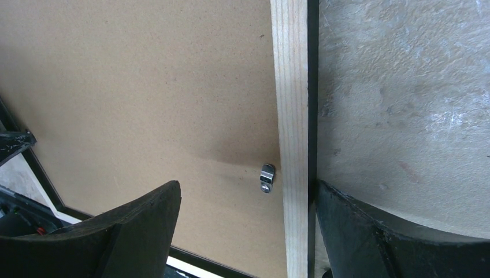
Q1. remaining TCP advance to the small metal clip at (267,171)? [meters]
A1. 0.009 m

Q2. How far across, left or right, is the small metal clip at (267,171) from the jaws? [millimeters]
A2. 13 mm to the right

